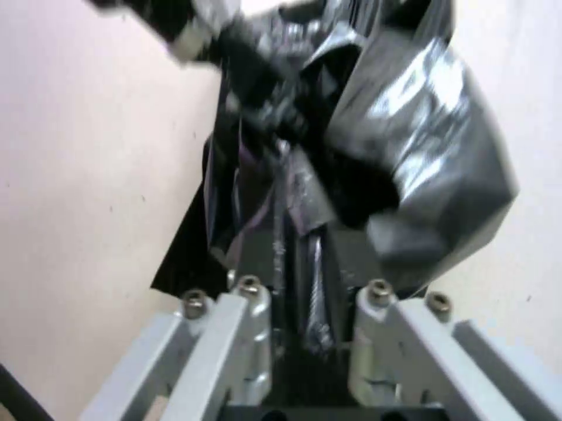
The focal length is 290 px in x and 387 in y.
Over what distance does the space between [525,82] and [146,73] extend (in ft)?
1.643

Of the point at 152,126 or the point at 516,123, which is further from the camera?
the point at 152,126

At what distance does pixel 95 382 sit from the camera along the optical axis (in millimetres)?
536

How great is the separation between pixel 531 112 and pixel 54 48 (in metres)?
0.714

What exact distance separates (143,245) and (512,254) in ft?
1.700

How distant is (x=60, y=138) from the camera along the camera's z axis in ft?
1.675

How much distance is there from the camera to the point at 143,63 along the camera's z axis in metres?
0.444

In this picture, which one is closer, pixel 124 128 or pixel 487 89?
pixel 487 89

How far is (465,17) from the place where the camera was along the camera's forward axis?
32.2 cm

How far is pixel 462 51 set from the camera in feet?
1.063

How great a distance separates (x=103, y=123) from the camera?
476 mm

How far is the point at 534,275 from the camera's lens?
0.325 m

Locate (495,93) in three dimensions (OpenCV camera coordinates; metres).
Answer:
(0.240, -0.099, 0.319)

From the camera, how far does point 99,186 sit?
1.606 feet

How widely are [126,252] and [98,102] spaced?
0.196m

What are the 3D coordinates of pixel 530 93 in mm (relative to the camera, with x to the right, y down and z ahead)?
(274, -98, 313)

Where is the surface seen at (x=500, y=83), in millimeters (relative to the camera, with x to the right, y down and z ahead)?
(244, -107, 317)

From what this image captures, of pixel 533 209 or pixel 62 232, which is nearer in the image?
pixel 533 209

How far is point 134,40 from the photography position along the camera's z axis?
44.9cm

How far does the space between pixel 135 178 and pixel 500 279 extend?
1.717 ft

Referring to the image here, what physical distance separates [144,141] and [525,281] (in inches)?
21.15
